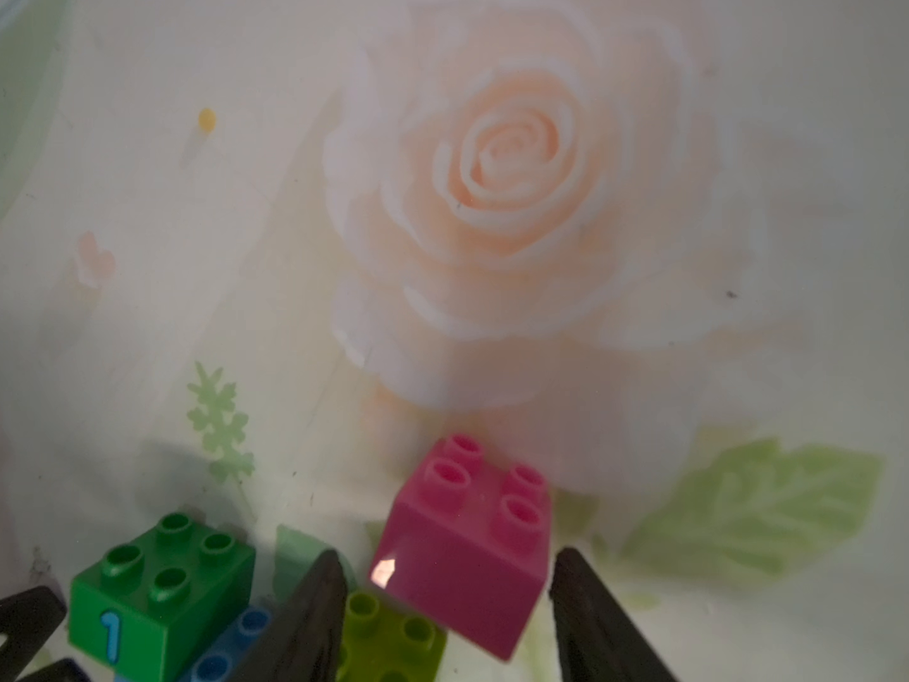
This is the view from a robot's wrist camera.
Question: Edge to edge, how wide is the pink brick @ column 465, row 546? Report lengths in millimeters. Tell me briefly.
Answer: Best guess: 32 mm.

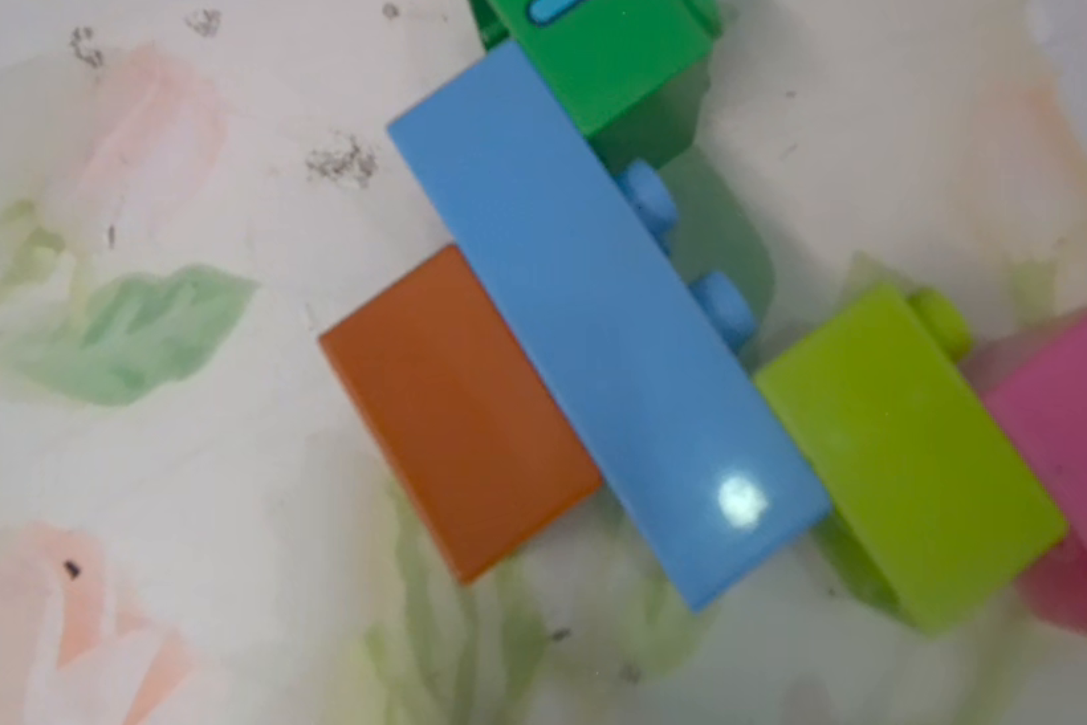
Question: Edge to edge, how wide is the orange brick? Report lengths in millimeters. Tell me briefly.
Answer: Best guess: 19 mm.

